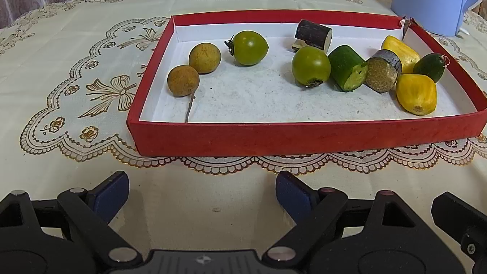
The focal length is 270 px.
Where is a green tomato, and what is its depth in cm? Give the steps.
Pixel: (248, 46)
Edge pixels: (238, 33), (258, 62)
Size in the image = √((258 − 238)² + (62 − 33)²) = 35 px
Actual size ≈ 3.4 cm
Distance from the camera = focal length × actual size / size in the image = 270 × 3.4 / 35 = 26.2 cm
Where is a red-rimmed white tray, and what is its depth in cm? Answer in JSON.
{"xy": [254, 110], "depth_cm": 21.3}
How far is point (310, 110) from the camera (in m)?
0.207
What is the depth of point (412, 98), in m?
0.184
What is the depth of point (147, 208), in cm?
15.5
